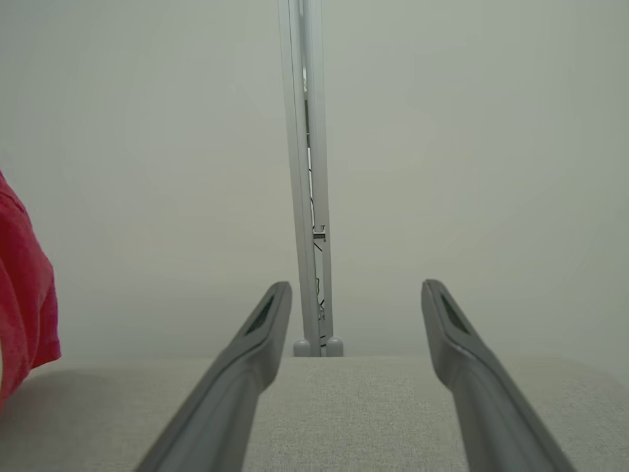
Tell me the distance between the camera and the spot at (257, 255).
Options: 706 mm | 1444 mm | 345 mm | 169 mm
706 mm
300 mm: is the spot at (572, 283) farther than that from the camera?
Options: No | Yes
Yes
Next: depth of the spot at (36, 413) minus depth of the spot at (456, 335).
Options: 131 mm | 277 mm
277 mm
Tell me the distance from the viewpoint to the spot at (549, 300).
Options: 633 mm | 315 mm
633 mm
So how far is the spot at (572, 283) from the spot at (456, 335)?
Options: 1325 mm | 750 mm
750 mm
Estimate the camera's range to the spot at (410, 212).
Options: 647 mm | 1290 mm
647 mm
